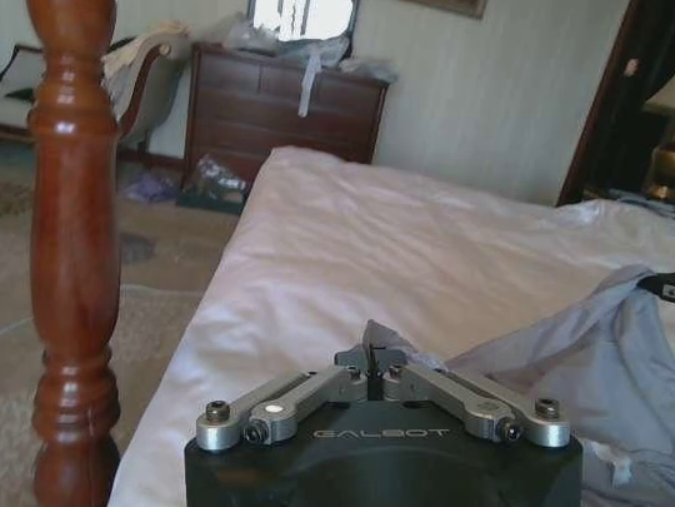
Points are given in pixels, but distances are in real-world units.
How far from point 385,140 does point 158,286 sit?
218.4cm

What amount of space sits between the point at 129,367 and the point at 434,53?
2.886 metres

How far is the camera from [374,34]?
3.316 m

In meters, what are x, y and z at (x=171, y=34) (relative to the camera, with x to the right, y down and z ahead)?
(-0.893, -1.180, 2.627)

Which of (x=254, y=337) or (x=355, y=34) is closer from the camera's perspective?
(x=254, y=337)

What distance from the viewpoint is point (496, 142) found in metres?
3.641

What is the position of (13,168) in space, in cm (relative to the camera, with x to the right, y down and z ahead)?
(-190.0, -49.9, 286.5)

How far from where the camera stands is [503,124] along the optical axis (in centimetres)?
359.6

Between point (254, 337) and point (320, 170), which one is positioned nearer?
point (254, 337)

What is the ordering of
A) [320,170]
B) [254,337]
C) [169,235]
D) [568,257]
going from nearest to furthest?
[254,337], [568,257], [320,170], [169,235]

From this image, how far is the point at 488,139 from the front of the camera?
11.920 feet

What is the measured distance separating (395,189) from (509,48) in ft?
8.349

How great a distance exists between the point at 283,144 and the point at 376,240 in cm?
221.1

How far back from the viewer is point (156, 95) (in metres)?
2.868

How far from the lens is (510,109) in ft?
11.678

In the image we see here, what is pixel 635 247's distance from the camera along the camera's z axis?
1412 millimetres

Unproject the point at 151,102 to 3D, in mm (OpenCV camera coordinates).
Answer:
(-1078, -880, 2844)

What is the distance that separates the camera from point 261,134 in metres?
3.024

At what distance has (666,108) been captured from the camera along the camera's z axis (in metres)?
2.288

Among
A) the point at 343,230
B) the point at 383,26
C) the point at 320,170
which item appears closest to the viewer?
the point at 343,230

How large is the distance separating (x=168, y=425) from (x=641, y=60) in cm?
394.5

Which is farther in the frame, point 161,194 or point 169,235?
point 161,194

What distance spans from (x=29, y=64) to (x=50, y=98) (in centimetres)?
331.2
